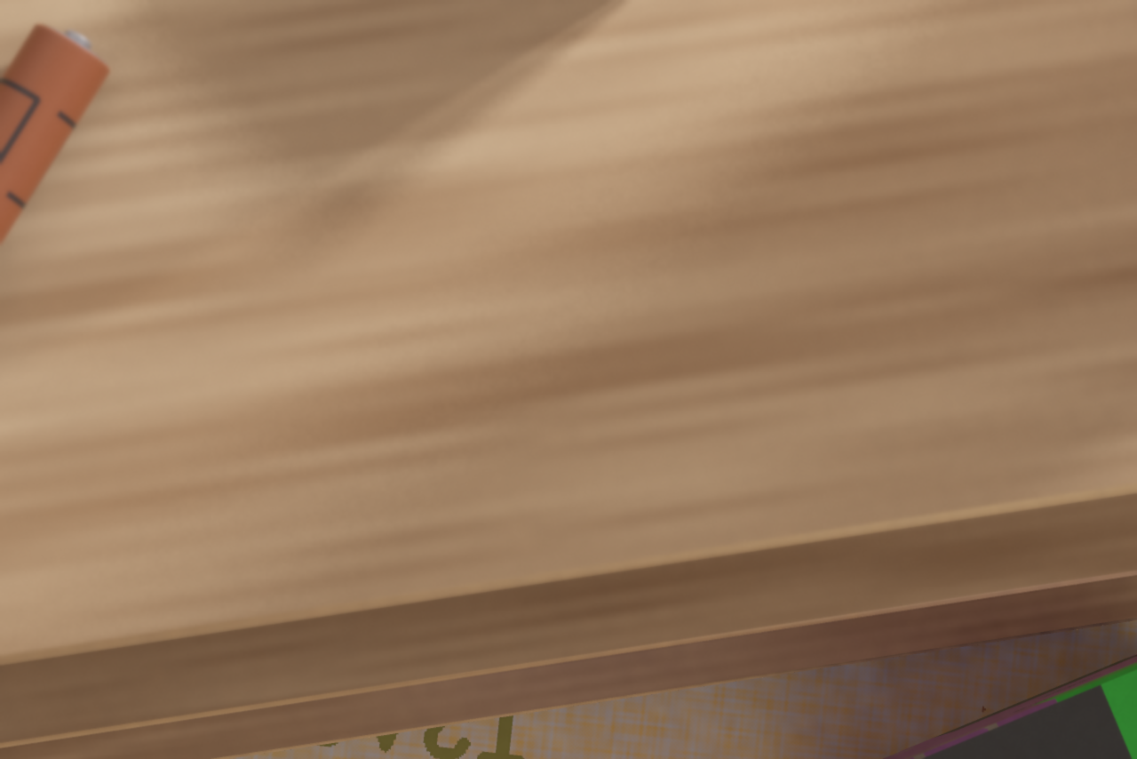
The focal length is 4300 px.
How far does the camera sit from point (500,692) (millimetres)?
939 millimetres.

What depth would a depth sensor at the camera report for point (510,680) (millimetres)?
940 millimetres.

what's the real distance point (465,722) to point (500,692)
Measure in millimetres.
16 millimetres.

Point (196,617) or point (540,677): which one is nearer the camera?
Point (196,617).

Determine whether point (893,110) is located at a distance greater than 400 millimetres from the camera. Answer yes or no.
Yes.

